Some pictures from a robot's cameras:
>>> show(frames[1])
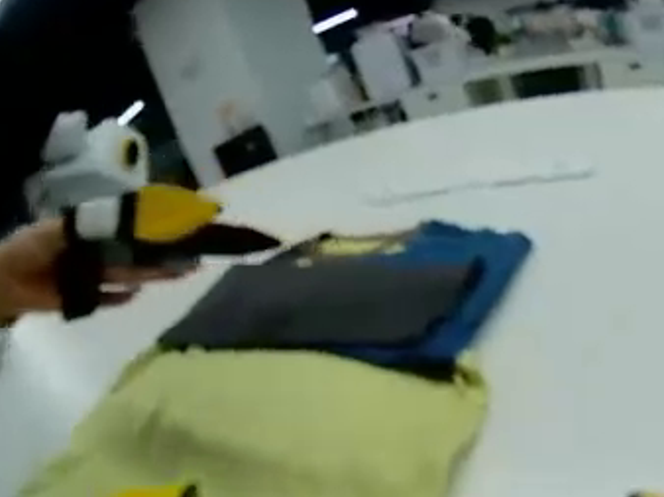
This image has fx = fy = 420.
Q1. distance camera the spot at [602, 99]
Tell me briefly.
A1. Roughly 27.7 inches.

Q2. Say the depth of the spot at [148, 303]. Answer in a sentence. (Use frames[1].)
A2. The camera is 22.7 inches from the spot at [148, 303].

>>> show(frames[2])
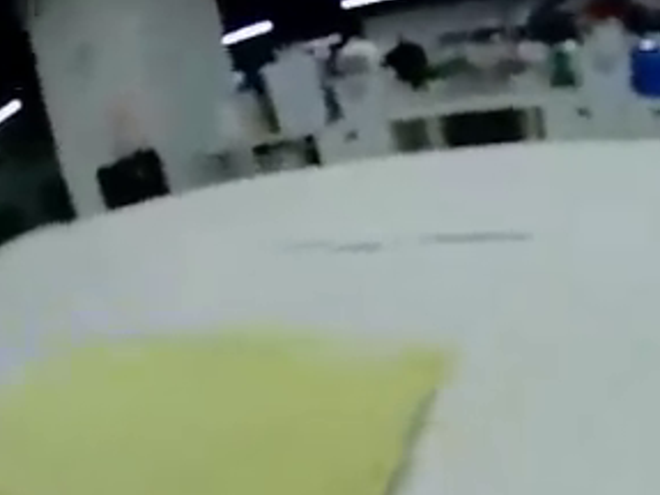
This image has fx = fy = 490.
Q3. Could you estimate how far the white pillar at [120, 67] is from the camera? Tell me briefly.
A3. Depth: 104.6 inches.

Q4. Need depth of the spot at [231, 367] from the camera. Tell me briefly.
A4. 14.0 inches.

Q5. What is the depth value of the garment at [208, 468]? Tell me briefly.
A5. 9.8 inches, roughly.

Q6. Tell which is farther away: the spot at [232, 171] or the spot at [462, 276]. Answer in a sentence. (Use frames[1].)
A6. That's the spot at [232, 171].

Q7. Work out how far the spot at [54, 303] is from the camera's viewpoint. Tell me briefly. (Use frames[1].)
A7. Roughly 9.9 inches.

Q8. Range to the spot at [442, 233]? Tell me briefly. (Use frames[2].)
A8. Looks like 21.6 inches.

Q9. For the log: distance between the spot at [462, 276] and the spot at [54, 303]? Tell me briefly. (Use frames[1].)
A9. Just about 11.8 inches.

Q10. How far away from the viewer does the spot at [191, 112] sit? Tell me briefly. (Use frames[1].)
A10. Estimated at 118.8 inches.

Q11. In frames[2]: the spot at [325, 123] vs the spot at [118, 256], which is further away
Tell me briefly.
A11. Looks like the spot at [325, 123].

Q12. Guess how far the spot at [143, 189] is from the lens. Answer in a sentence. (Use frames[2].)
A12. That's 105.3 inches.

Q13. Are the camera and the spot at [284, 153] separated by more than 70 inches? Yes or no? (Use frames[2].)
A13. Yes.

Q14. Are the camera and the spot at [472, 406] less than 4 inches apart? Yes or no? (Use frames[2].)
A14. No.

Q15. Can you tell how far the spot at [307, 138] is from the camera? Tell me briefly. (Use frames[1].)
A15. Maybe 120.4 inches.

